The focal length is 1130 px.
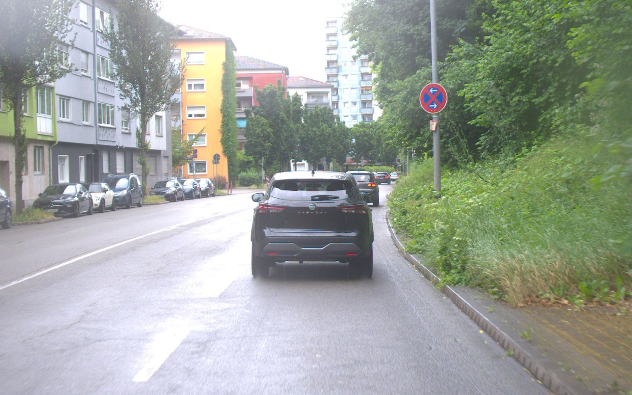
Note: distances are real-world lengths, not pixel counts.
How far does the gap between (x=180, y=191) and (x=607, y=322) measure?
6091cm

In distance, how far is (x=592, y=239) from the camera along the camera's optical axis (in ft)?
42.8

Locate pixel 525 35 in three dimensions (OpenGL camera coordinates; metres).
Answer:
(5.26, 3.89, -28.01)

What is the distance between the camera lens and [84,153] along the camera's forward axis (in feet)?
213

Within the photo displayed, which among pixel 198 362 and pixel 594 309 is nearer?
pixel 198 362

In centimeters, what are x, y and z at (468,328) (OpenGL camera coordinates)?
(158, -137, -1151)

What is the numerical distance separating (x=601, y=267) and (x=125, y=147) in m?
64.6

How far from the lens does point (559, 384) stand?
318 inches

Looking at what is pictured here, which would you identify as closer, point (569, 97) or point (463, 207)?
point (463, 207)

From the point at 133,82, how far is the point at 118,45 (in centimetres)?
746

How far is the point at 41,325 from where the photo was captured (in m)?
12.0

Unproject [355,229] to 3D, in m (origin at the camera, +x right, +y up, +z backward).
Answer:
(0.59, -0.50, -15.79)

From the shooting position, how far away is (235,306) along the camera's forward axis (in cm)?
1323

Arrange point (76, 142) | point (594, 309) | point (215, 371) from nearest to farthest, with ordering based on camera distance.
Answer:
1. point (215, 371)
2. point (594, 309)
3. point (76, 142)

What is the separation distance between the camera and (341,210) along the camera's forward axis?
1577 cm

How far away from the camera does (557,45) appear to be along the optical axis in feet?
85.5

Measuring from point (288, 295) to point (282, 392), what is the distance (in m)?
6.34

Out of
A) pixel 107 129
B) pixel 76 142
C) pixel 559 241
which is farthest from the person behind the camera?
pixel 107 129

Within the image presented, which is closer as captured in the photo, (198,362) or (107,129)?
(198,362)

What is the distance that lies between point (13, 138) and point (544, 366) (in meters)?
46.4

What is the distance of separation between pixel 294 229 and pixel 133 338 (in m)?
5.23

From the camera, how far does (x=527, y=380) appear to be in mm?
8804

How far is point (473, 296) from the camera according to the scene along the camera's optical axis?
13620 millimetres
